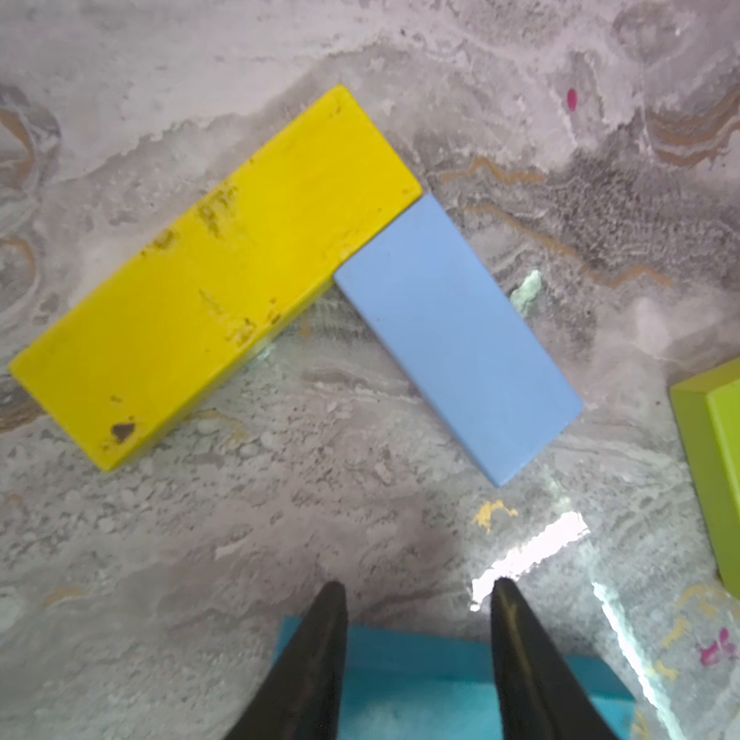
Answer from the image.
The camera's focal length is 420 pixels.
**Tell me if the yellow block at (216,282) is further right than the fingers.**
no

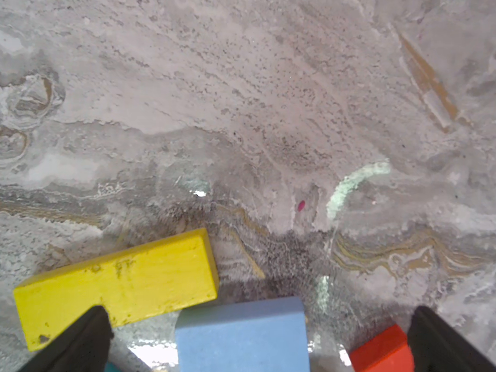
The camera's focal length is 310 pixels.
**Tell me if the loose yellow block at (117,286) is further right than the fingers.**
no

